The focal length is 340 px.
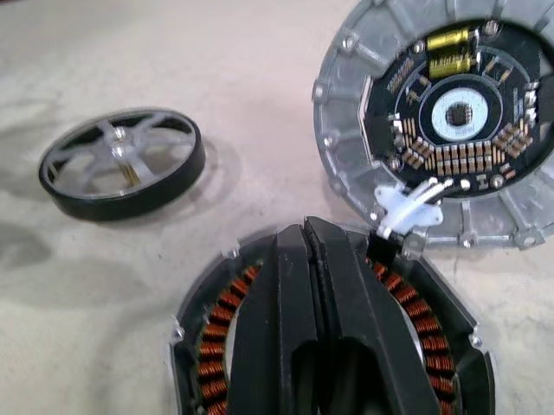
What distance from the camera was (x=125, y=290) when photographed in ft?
0.490

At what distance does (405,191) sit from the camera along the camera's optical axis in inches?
4.52

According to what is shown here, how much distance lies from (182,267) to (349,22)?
0.118 m

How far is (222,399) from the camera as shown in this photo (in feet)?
0.321

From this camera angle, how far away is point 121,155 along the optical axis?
174mm

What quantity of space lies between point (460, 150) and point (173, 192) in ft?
0.427

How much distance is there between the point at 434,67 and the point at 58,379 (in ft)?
0.552

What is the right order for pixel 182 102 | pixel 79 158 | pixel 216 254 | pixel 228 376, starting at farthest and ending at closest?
pixel 182 102
pixel 79 158
pixel 216 254
pixel 228 376

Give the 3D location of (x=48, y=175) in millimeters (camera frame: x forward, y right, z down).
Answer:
(172, -114, -16)

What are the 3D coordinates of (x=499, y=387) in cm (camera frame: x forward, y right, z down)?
(11.0, 7.4, 5.9)

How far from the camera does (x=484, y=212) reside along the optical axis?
106mm

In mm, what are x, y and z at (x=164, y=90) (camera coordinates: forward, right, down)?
(284, -90, -98)

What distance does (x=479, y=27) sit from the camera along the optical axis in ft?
0.305

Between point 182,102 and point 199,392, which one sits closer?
point 199,392

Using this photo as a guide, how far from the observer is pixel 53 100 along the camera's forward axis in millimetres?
294

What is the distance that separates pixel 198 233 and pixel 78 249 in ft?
0.200

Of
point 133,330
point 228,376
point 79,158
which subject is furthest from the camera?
point 79,158

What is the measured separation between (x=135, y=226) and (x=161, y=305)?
0.051 m

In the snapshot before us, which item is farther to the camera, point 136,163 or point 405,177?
point 136,163

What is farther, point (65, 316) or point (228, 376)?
point (65, 316)

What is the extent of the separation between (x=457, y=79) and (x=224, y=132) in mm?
157

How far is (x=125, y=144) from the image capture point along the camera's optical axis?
0.577 feet

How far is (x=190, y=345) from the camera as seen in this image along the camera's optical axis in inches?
4.24
